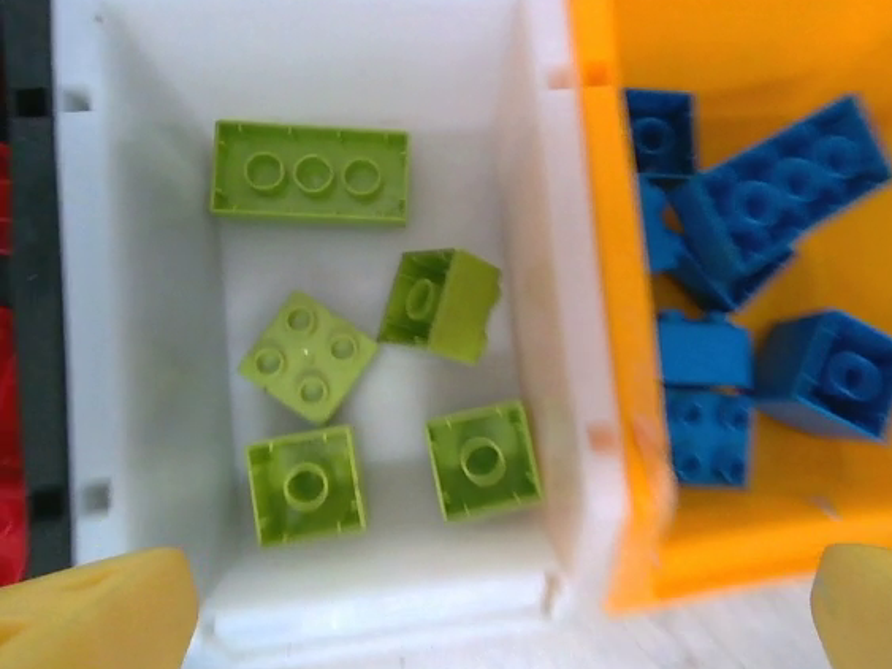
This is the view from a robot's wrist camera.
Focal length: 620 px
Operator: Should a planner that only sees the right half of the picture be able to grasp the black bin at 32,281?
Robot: no
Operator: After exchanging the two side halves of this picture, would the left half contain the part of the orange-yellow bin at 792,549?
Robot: yes
